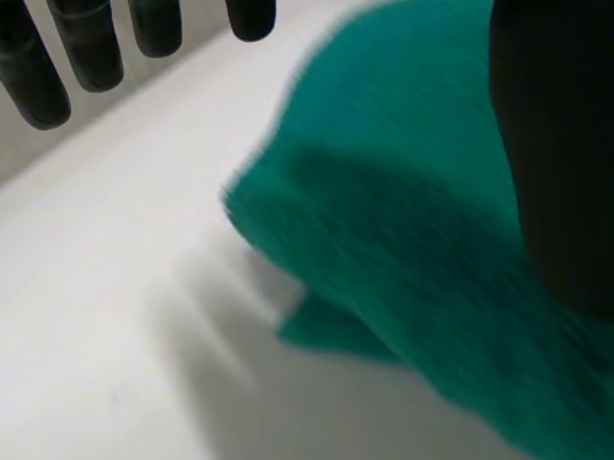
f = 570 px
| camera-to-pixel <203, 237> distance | 30.7 centimetres |
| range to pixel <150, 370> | 24.1 centimetres |
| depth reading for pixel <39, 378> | 27.1 centimetres |
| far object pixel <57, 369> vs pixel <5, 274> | Pixel <5, 274> |
